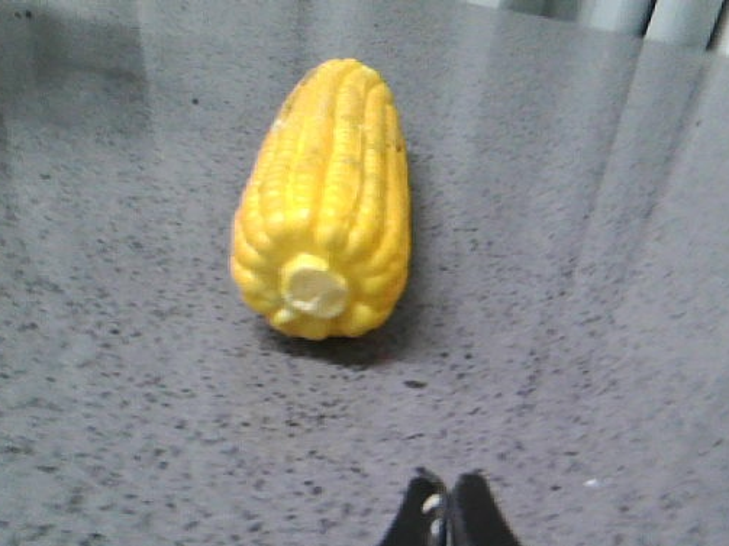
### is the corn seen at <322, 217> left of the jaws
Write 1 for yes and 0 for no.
1

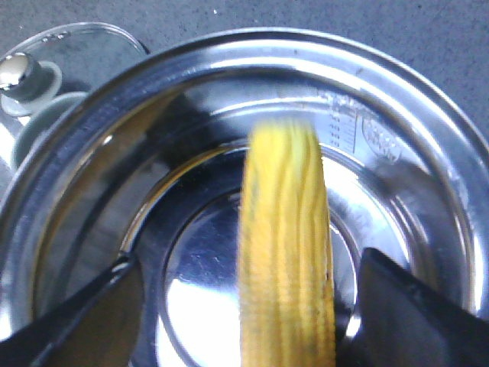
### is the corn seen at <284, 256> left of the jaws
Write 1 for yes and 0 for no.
0

